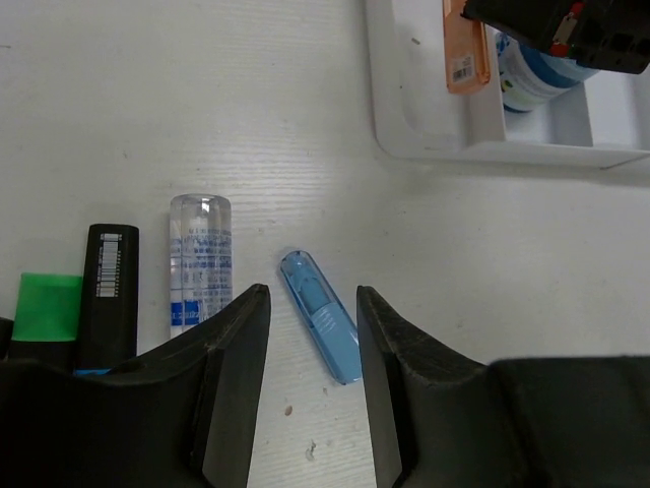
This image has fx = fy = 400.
What would a ruler say the blue translucent stick at 320,330 is, lengthwise, in m? Leave out the unit.
0.086
Pick the nearer of the black marker at 110,280 and the blue translucent stick at 320,330.
black marker
Please work out how wide the blue translucent stick at 320,330 is. (in m) Leave out the unit.
0.024
